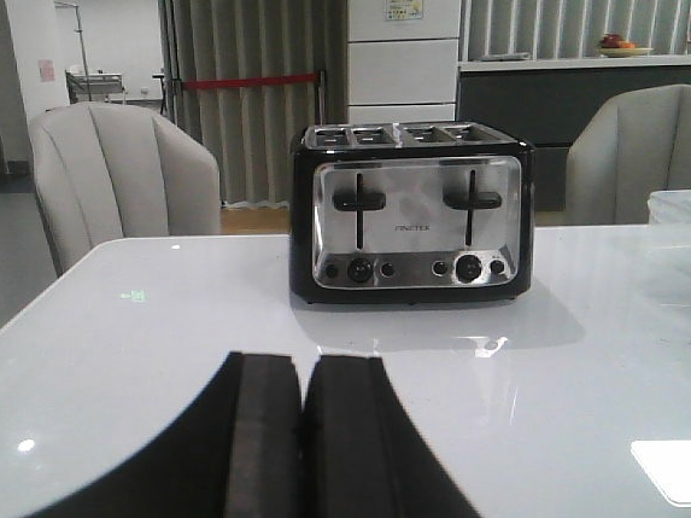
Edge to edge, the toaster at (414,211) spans 25.4 cm.
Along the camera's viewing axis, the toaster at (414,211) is 62.5 cm out.
